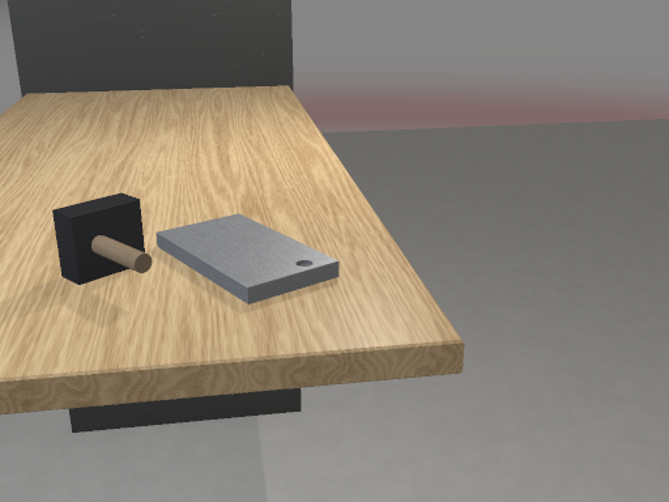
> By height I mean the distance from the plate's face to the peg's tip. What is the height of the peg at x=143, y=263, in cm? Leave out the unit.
6.9
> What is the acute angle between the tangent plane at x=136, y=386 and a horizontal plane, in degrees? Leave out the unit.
90
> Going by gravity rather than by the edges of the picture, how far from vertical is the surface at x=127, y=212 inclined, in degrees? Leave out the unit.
0
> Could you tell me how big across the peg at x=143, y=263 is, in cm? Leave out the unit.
1.8
